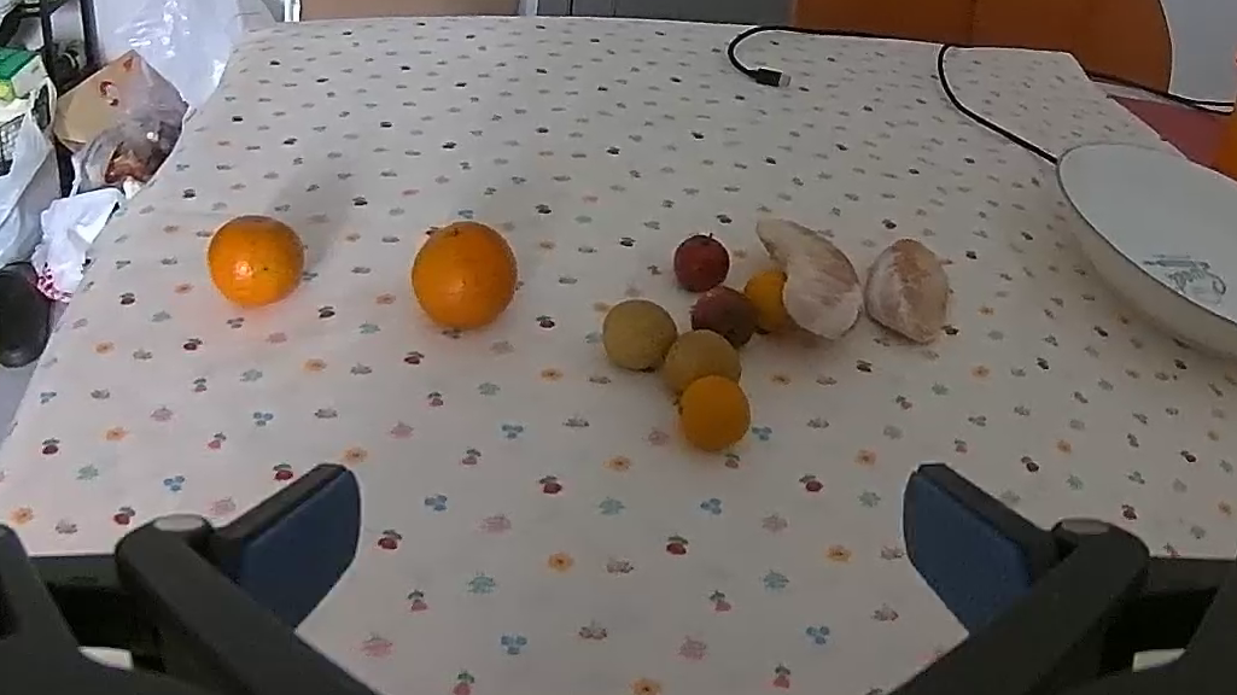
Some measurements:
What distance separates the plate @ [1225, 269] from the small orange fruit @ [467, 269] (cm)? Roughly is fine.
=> About 44 cm, straight-line.
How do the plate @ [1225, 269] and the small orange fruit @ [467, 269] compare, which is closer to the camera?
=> The small orange fruit is closer.
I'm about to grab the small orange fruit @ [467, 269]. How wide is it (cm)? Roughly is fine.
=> 4 cm or so.
